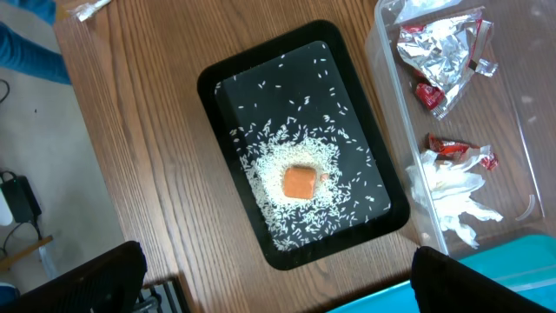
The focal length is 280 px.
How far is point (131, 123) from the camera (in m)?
0.398
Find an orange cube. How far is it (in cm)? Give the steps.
Pixel: (300, 177)
Endpoints: (284, 181), (315, 184)
Size in the image = √((315 - 284)² + (184 - 181)²) = 31 px
Physical size ≈ 3.8 cm
Depth = focal length × physical size / size in the image = 280 × 3.8 / 31 = 34.3 cm
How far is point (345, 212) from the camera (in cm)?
37.7
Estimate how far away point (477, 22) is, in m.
0.338
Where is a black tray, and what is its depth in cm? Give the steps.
Pixel: (321, 31)
Endpoints: (261, 44), (344, 248)
Size in the image = √((344 - 261)² + (248 - 44)²) = 220 px
Physical size ≈ 29.0 cm
Depth = focal length × physical size / size in the image = 280 × 29.0 / 220 = 36.9 cm
